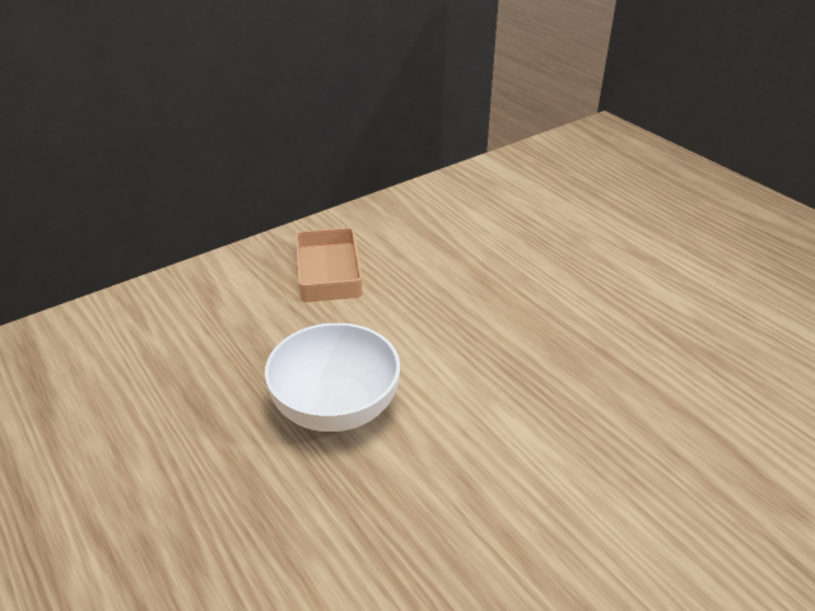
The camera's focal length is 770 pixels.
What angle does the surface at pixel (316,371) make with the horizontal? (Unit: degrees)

37 degrees.

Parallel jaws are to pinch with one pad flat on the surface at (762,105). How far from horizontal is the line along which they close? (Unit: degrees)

0 degrees.

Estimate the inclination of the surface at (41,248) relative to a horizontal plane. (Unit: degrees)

90 degrees.

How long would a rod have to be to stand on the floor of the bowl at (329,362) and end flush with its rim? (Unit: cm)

3.8 cm.

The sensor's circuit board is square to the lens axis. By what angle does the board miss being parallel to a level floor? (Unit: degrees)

51 degrees.

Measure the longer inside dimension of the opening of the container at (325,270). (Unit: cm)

8.7 cm.

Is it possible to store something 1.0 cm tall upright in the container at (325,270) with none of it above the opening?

Yes.

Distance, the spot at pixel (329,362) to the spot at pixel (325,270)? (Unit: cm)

14.3 cm.

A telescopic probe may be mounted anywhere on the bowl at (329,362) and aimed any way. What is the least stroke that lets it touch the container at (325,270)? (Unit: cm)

8.4 cm.

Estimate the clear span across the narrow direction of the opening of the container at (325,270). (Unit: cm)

5.5 cm.

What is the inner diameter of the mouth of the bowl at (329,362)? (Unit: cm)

9.8 cm.

